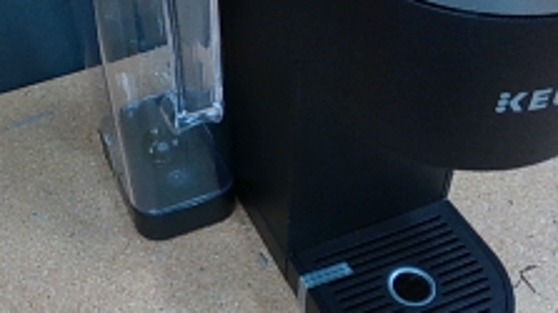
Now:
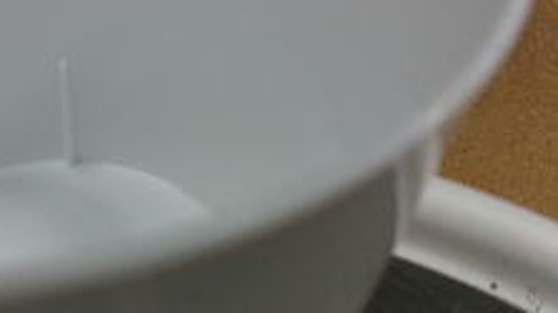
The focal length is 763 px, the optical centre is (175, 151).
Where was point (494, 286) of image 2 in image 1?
out of view
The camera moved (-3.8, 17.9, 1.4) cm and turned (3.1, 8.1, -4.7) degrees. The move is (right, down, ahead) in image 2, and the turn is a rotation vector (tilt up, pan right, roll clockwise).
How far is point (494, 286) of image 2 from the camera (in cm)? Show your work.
Match in image 1: out of view, so can't triangulate
Estimated depth ≈ 14.9 cm
